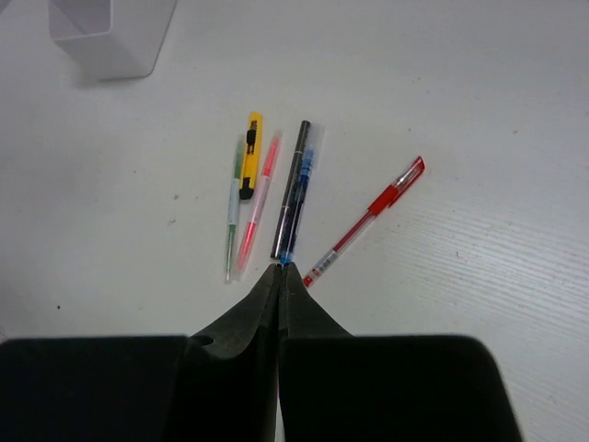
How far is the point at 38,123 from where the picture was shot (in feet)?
1.598

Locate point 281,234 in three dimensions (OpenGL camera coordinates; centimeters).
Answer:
(-1.4, -0.9, -32.7)

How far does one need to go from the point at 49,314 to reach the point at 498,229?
43.5cm

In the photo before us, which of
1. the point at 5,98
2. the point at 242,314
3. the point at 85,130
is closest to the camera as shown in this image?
the point at 242,314

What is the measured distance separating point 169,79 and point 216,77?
0.218ft

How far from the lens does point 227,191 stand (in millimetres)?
365

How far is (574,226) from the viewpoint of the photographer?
270 millimetres

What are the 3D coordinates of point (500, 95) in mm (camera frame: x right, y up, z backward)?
(182, 114, -321)

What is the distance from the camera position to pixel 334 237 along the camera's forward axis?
0.318 meters

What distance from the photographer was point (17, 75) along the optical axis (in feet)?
1.770

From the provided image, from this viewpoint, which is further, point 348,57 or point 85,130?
point 85,130

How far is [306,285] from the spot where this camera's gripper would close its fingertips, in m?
0.162

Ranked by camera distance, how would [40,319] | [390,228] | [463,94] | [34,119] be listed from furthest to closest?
[34,119] → [40,319] → [463,94] → [390,228]

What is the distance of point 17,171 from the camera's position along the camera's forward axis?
0.466 metres

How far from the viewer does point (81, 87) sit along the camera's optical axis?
488 millimetres

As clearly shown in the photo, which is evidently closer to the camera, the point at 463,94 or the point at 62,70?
the point at 463,94

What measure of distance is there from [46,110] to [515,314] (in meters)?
0.595

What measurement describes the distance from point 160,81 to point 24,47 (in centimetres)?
29.6

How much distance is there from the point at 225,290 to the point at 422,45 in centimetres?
30.7

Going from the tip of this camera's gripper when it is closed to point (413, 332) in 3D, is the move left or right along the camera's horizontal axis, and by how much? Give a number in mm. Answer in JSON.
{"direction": "right", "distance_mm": 94}

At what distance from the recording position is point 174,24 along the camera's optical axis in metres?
0.479

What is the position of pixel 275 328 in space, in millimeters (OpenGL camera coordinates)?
(-5, -25, -86)

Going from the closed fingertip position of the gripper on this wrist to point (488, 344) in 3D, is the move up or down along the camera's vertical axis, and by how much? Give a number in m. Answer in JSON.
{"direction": "down", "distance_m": 0.068}

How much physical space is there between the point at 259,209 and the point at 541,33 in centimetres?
30.6

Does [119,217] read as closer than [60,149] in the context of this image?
Yes

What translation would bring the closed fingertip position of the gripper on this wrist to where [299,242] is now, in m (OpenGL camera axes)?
(0.008, 0.002, -0.176)

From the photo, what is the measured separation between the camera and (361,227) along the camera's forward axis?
31.2cm
